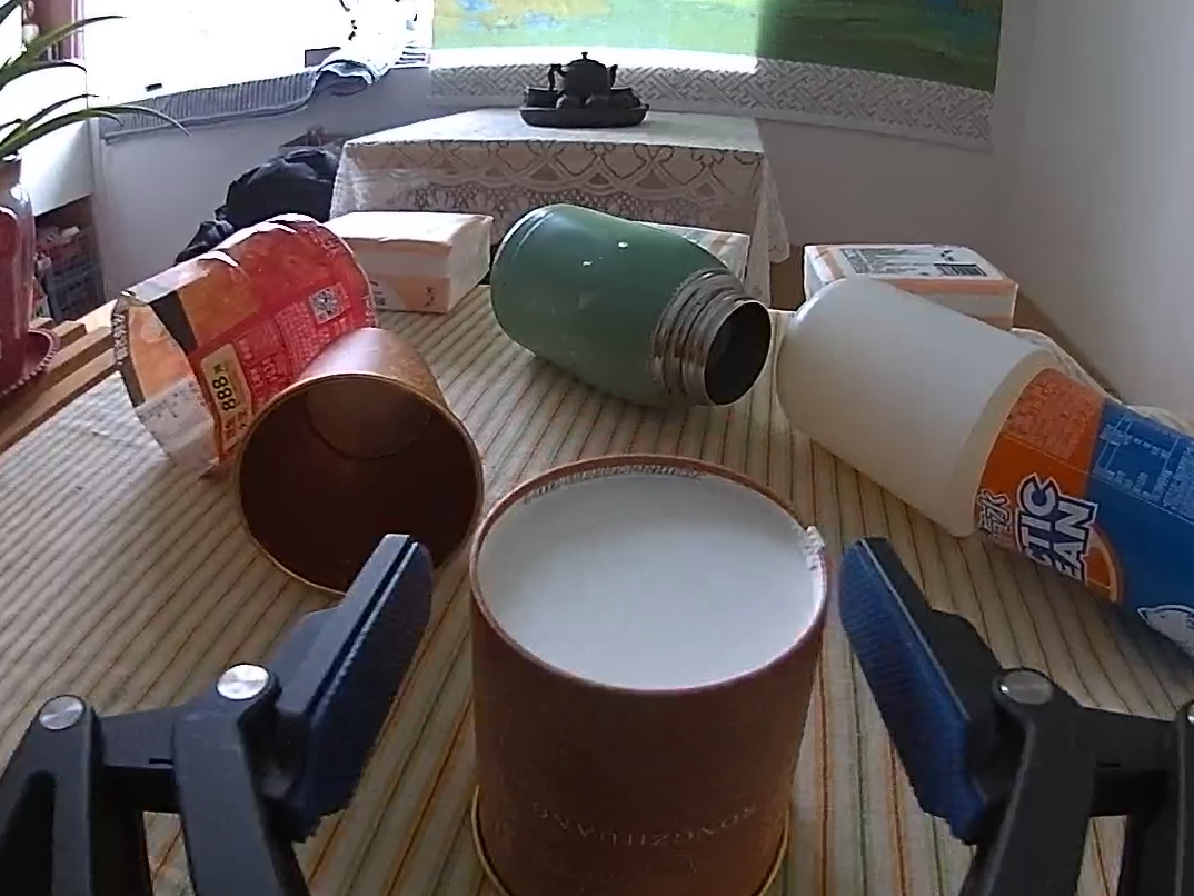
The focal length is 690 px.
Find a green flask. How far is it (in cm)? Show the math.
Location: (632, 308)
Endpoints: (603, 389), (657, 228)
Apparent size = √((657 − 603)² + (389 − 228)²) = 170 px
True size ≈ 7.2 cm
Distance from the camera = focal length × true size ÷ apparent size = 690 × 7.2 ÷ 170 = 29.2 cm
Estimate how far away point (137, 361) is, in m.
0.232
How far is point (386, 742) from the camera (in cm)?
14.4
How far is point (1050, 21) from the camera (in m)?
1.266
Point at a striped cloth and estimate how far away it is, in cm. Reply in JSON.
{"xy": [101, 574], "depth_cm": 17.6}
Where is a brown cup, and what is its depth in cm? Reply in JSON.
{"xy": [360, 454], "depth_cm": 24.3}
